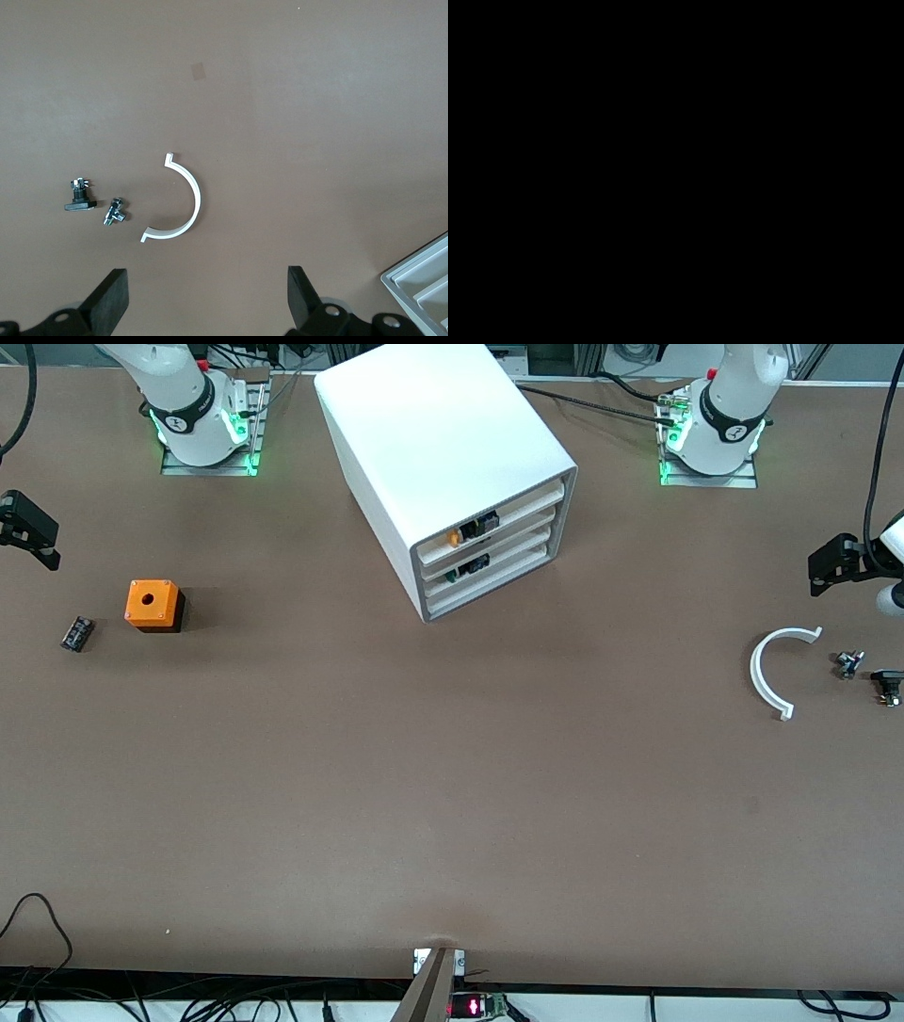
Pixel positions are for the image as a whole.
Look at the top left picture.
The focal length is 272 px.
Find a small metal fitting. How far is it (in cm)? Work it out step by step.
Pixel: (115, 211)
Endpoints: (114, 198), (114, 220)
Apparent size = 220 - 198 = 22 px
Actual size ≈ 4.7 cm
Depth = focal length · actual size / apparent size = 272 · 4.7 / 22 = 58.1 cm
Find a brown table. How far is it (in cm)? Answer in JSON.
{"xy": [315, 105], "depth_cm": 52.0}
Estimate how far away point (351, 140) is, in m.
0.53
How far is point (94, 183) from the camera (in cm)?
56.1
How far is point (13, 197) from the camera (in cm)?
57.3
